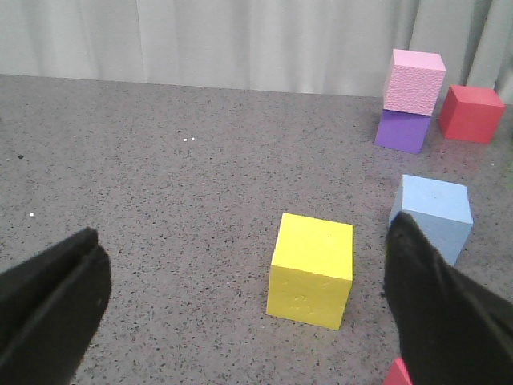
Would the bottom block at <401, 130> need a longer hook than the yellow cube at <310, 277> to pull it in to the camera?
yes
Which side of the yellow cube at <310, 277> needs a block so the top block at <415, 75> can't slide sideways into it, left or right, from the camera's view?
right
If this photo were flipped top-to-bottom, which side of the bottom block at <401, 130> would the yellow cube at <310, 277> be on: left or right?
left
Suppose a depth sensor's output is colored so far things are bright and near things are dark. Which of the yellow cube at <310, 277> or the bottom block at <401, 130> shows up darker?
the yellow cube
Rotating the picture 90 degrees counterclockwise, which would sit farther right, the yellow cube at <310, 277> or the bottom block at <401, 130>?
the yellow cube
